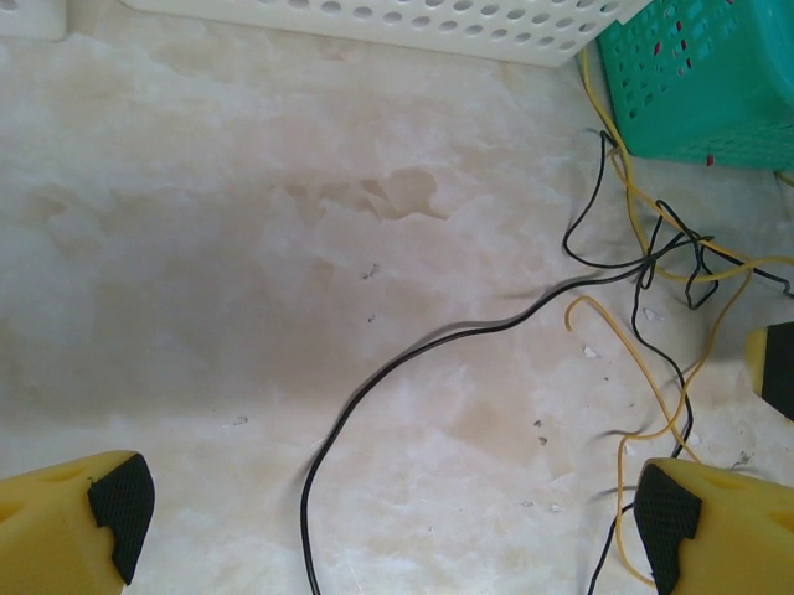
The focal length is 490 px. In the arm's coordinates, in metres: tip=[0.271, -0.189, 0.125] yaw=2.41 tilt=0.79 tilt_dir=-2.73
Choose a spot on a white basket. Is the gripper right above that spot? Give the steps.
White basket: pixel (530, 31)
Spot straight below the gripper: (284, 449)
Gap right in the picture ≈ 0.105 m
Gap up in the picture ≈ 0.205 m
Picture right, in the arm's axes = (cos(yaw), sin(yaw)) = (cos(2.41), sin(2.41)) = (-0.744, 0.668)
Picture up, in the arm's axes = (-sin(yaw), cos(yaw)) = (-0.668, -0.744)
Move = gap right × picture right + gap up × picture up = 0.105 × (-0.744, 0.668) + 0.205 × (-0.668, -0.744) = (-0.215, -0.082) m
Target = tip + move = (0.271, -0.189) + (-0.215, -0.082) = (0.056, -0.271) m
Length of the move = √((-0.215)² + (-0.082)²) = 0.230 m
Lined up (within 0.02 m)? 0.230 ≥ 0.02, so no
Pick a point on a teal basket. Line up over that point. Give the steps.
Teal basket: pixel (699, 68)
Spot straight below the gripper: (284, 449)
Gap right in the picture ≈ 0.174 m
Gap up in the picture ≈ 0.176 m
Picture right, in the arm's axes = (cos(yaw), sin(yaw)) = (cos(2.41), sin(2.41)) = (-0.744, 0.668)
Picture up, in the arm's axes = (-sin(yaw), cos(yaw)) = (-0.668, -0.744)
Move = gap right × picture right + gap up × picture up = 0.174 × (-0.744, 0.668) + 0.176 × (-0.668, -0.744) = (-0.247, -0.015) m
Target = tip + move = (0.271, -0.189) + (-0.247, -0.015) = (0.024, -0.204) m
Length of the move = √((-0.247)² + (-0.015)²) = 0.247 m
Lined up before moving (within 0.02 m)? 0.247 ≥ 0.02, so no
